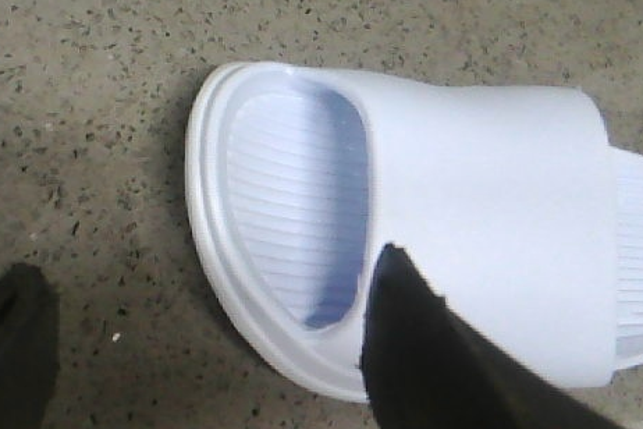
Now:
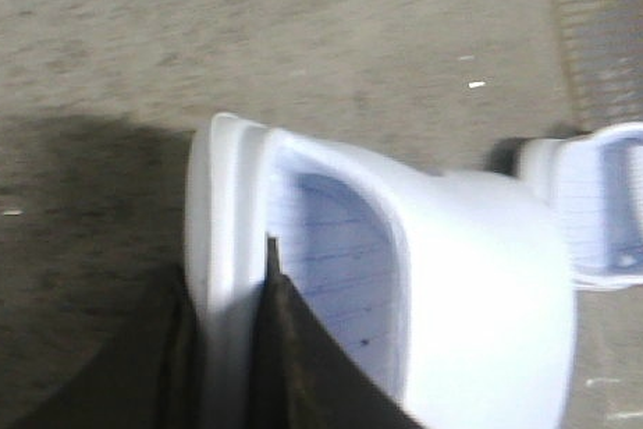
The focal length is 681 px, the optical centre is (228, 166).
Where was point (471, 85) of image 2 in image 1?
out of view
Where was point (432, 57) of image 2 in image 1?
out of view
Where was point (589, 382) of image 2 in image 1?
out of view
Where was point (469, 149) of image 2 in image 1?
out of view
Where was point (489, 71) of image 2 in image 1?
out of view
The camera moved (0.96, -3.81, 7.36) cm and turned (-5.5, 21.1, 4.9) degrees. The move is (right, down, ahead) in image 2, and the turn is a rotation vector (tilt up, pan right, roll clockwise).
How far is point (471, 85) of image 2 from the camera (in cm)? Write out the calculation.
Match in image 1: out of view, so can't triangulate
Depth by eye ~ 36.7 cm
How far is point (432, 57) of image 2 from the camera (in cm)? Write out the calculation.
Match in image 1: out of view, so can't triangulate
Depth by eye ~ 34.1 cm
